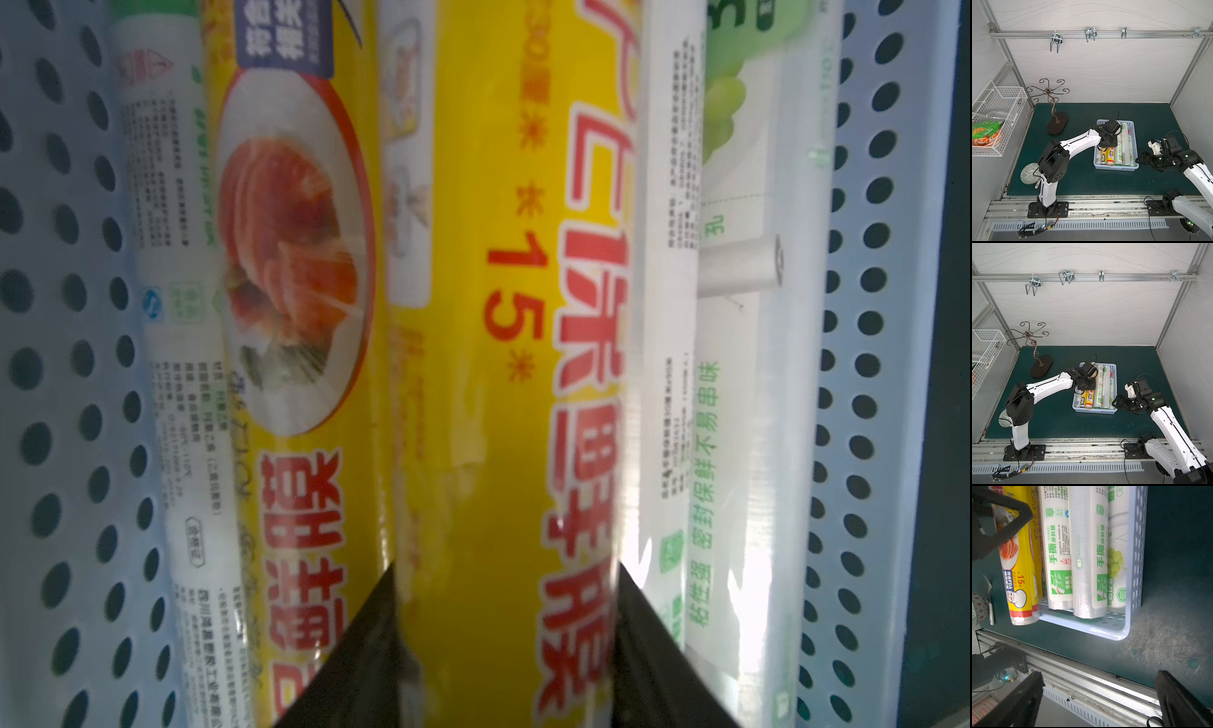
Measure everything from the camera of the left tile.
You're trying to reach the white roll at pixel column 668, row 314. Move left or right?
Right.
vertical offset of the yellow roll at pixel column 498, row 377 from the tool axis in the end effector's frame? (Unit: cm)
Up 5.8 cm.
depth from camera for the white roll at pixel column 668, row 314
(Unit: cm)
10.0 cm.
